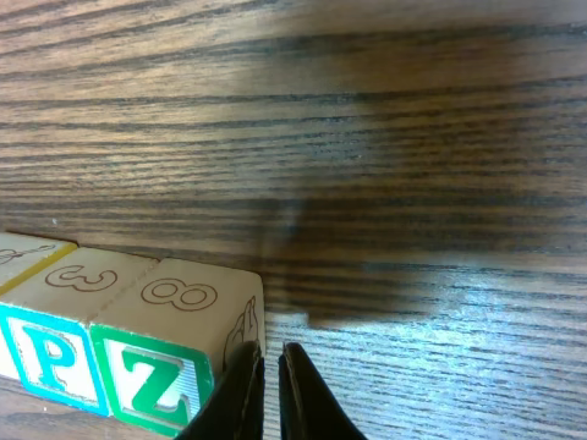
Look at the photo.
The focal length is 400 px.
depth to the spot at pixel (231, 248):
102 millimetres
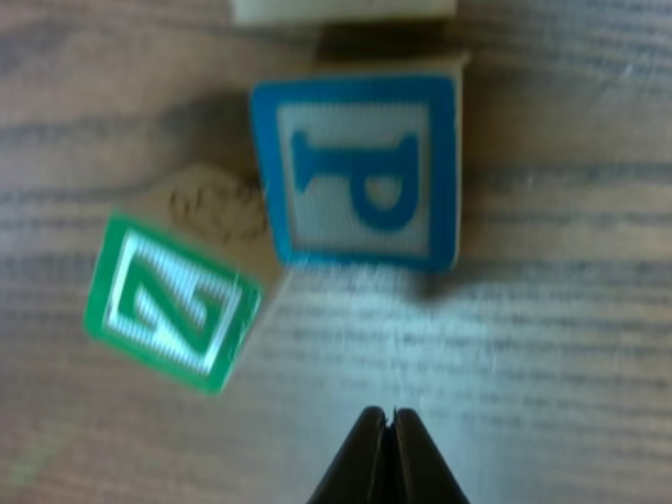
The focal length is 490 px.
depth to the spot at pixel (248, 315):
90 millimetres
